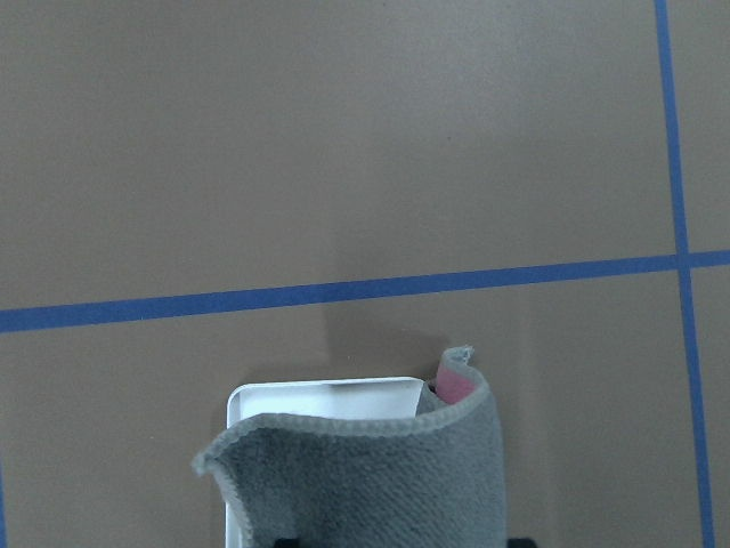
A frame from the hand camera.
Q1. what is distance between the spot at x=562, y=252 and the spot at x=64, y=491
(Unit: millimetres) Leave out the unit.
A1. 291

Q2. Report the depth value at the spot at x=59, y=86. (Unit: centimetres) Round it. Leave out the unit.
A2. 24

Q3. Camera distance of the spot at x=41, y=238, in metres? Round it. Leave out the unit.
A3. 0.24

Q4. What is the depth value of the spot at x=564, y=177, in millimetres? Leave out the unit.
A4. 323

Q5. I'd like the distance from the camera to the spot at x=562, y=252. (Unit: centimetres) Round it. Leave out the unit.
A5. 32

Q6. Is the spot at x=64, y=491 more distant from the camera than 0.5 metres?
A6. no

